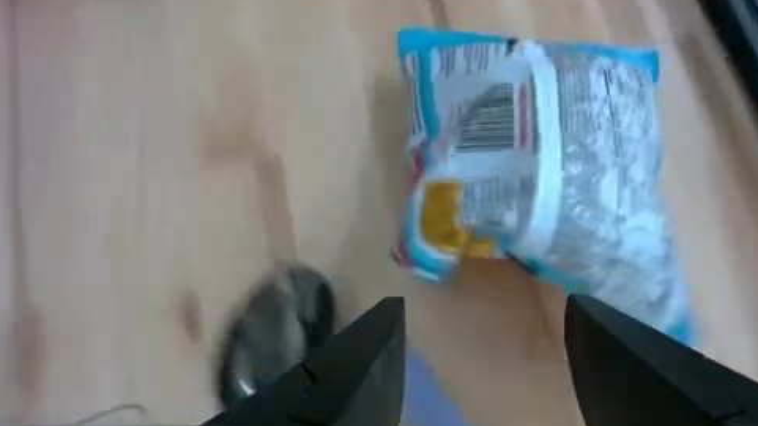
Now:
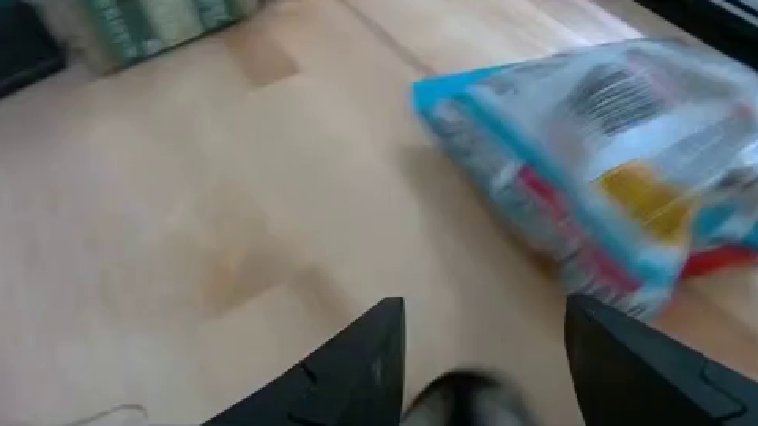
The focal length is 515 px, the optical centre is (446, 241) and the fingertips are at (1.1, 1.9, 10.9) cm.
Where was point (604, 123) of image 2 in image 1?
[462, 139]
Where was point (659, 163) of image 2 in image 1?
[467, 189]
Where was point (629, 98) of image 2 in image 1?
[491, 126]
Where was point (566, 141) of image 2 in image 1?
[445, 138]
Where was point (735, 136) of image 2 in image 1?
[513, 195]
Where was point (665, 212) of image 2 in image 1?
[446, 228]
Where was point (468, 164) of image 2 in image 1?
[408, 116]
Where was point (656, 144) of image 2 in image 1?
[477, 173]
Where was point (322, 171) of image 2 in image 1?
[314, 82]
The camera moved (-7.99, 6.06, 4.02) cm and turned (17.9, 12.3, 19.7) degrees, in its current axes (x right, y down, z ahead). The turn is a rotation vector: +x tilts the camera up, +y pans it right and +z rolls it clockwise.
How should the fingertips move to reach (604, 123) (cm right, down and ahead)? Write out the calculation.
Match in image 1: (462, 139)
Lens distortion: small
Without the rotation = (462, 139) rotated by (-17.9, -12.3, -19.7) degrees = (344, 318)
Shift in x = 344 - 604 = -260 px
Pixels from centre = 344 - 446 = -102 px
Depth = (focal length · move right - pixels from centre · move ahead) / shift = (515 · (-7.99) - (-102) · 4.02) / (-260) = (-4114.85 - (-410.04)) / (-260) = -3704.81 / (-260) = 14.2 cm
Right of the camera = (x - centre x) · depth / focal length = (604 - 446) · 14.2 / 515 = 4.4 cm
Down from the camera = (y - centre y) · depth / focal length = (123 - 241) · 14.2 / 515 = -3.3 cm
From the fingertips = (right, down, depth) - fingertips = (4.4, -3.3, 14.2) - (1.1, 1.9, 10.9) = (3.3, -5.2, 3.3) cm
Would the fingertips close on that exact spot? no
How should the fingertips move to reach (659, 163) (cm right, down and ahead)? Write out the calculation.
Match in image 1: (467, 189)
Lens distortion: small
Without the rotation = (467, 189) rotated by (-17.9, -12.3, -19.7) degrees = (365, 365)
Shift in x = 365 - 659 = -294 px
Pixels from centre = 365 - 446 = -81 px
Depth = (focal length · move right - pixels from centre · move ahead) / shift = (515 · (-7.99) - (-81) · 4.02) / (-294) = (-4114.85 - (-325.62)) / (-294) = -3789.23 / (-294) = 12.9 cm
Right of the camera = (x - centre x) · depth / focal length = (659 - 446) · 12.9 / 515 = 5.3 cm
Down from the camera = (y - centre y) · depth / focal length = (163 - 241) · 12.9 / 515 = -2.0 cm
From the fingertips = (right, down, depth) - fingertips = (5.3, -2.0, 12.9) - (1.1, 1.9, 10.9) = (4.2, -3.9, 2.0) cm
Would the fingertips close on that exact spot? no
